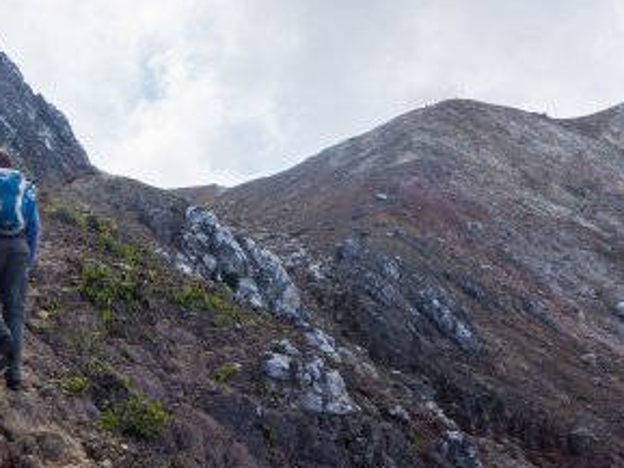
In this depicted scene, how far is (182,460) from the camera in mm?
8587

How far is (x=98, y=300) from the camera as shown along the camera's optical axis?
1095 cm

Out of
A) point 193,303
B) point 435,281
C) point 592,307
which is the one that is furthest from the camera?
point 592,307

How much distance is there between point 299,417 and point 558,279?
17.2 m

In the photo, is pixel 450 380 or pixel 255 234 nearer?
pixel 450 380

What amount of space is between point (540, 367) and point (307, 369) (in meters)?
9.77

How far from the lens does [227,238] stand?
17.5 meters

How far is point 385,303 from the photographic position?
64.4 feet

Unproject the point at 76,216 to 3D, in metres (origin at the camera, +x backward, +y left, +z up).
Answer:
(-13.84, 3.27, 0.25)

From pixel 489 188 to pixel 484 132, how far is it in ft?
23.6

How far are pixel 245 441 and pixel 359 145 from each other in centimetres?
2825

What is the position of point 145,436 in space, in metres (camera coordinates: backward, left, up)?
(-8.61, 1.43, -1.75)

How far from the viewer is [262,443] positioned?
9.95m

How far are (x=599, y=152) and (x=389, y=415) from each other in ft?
105

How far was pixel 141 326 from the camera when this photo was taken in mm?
11003

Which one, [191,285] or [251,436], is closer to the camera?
[251,436]

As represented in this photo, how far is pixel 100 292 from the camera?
36.4ft

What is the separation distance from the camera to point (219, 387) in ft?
34.0

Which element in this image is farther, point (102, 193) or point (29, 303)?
point (102, 193)

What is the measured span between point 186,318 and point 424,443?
333cm

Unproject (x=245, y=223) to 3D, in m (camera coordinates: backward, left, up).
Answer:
(-27.04, 1.82, 0.30)

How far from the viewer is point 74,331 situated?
32.7 feet

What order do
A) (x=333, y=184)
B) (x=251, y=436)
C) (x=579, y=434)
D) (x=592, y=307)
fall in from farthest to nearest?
1. (x=333, y=184)
2. (x=592, y=307)
3. (x=579, y=434)
4. (x=251, y=436)
